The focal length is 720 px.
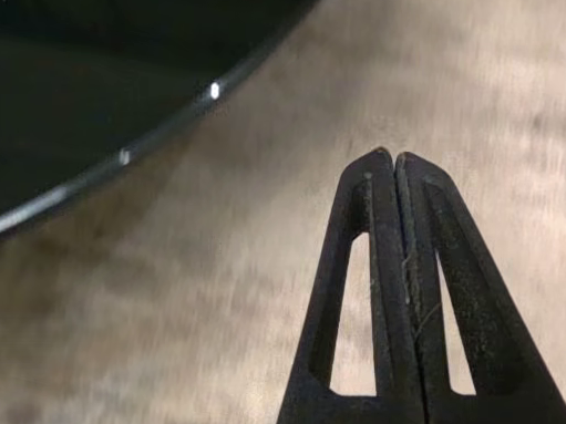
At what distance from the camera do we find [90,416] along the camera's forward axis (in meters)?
0.755

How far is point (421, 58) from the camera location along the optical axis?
0.932 meters

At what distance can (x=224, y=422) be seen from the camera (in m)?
0.748

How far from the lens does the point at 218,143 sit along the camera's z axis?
876 mm

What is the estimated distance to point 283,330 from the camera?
0.784m

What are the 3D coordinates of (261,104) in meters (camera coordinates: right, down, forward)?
(-0.024, -0.135, 0.899)

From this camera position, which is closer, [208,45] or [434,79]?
[208,45]

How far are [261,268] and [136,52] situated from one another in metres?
0.446

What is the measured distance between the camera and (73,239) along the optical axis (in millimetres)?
828

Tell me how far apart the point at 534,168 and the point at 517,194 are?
0.044 meters

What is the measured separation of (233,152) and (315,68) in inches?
6.36

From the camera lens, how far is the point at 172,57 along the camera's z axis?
15.63 inches

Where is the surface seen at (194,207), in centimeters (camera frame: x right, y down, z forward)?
(-10.0, -0.5, 84.2)

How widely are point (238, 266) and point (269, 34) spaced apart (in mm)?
441

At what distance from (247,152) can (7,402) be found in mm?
378

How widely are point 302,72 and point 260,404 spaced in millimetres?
419

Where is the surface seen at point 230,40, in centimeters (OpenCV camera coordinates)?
(-2.8, -9.6, 40.2)

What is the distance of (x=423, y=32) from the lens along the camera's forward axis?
0.949 meters

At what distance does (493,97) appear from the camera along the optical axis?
91.1cm

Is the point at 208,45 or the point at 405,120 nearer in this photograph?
the point at 208,45
